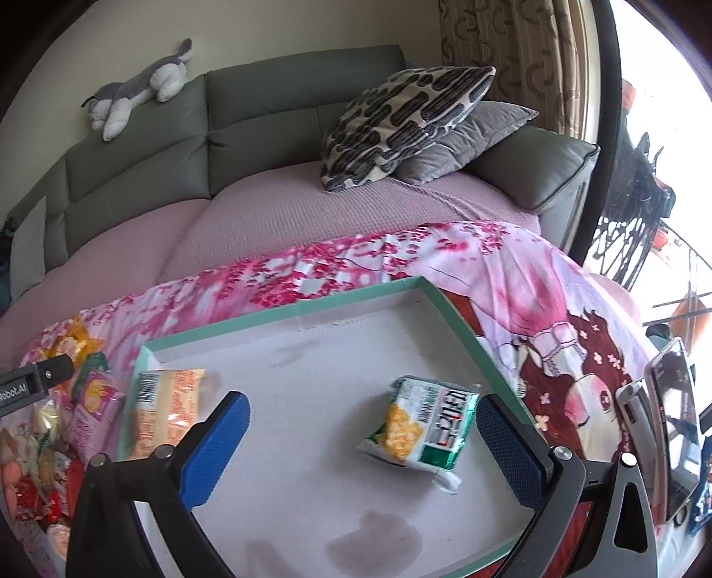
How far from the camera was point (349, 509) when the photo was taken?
0.139 metres

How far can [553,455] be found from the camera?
0.060 meters

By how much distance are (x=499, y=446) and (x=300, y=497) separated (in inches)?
5.09

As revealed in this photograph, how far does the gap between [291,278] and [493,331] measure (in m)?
0.225

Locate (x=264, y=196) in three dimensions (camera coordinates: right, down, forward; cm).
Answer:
(-20.6, -25.2, 52.2)

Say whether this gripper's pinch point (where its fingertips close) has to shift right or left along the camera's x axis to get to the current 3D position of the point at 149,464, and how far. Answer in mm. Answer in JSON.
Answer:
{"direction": "left", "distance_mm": 63}

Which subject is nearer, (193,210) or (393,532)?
(393,532)

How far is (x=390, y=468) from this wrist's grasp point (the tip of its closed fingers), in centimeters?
7.3

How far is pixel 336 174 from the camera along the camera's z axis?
19.14 inches

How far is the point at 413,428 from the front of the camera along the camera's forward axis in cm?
15.0

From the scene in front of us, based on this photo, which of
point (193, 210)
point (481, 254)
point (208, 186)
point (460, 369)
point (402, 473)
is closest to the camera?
point (402, 473)

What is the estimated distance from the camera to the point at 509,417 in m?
0.083

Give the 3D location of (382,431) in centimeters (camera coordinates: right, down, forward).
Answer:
(1.3, 7.0, 15.3)

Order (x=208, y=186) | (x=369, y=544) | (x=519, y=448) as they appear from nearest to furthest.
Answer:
(x=519, y=448)
(x=369, y=544)
(x=208, y=186)

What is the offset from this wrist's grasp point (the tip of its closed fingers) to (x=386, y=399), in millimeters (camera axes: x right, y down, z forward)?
(17, 27, 67)

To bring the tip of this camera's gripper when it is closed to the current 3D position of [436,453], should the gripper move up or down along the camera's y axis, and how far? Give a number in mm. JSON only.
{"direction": "down", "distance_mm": 43}

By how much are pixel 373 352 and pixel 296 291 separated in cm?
12.1

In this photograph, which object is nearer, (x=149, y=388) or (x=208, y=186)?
(x=149, y=388)

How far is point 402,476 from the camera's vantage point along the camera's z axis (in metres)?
0.153

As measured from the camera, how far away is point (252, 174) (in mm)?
766

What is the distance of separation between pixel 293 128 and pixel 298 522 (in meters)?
0.970

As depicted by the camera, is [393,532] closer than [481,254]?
Yes

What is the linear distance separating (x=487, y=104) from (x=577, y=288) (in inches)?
19.18

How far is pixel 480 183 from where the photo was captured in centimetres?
52.5

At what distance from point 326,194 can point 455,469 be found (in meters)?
0.481

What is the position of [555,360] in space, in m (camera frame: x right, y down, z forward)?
(0.177, 0.042, 0.201)

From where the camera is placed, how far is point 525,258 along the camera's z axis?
0.320 meters
